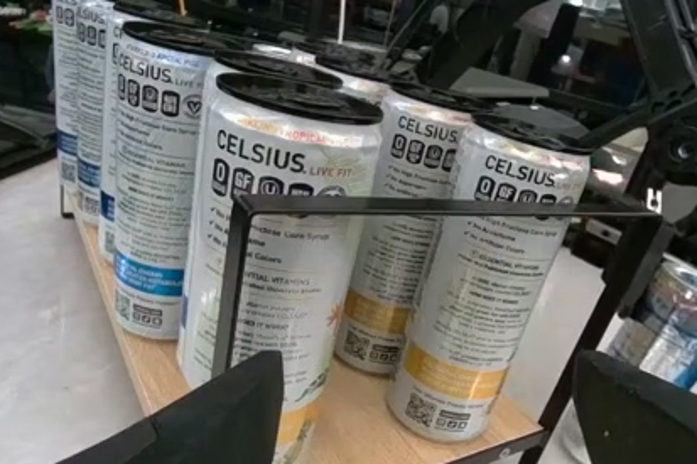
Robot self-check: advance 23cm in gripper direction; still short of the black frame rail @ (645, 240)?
Nope.
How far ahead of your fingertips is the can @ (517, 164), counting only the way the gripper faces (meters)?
Roughly 0.120m.
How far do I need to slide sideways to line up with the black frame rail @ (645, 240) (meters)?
Right: 0.115m.
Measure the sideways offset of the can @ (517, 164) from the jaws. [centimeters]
Right: 4.5cm.
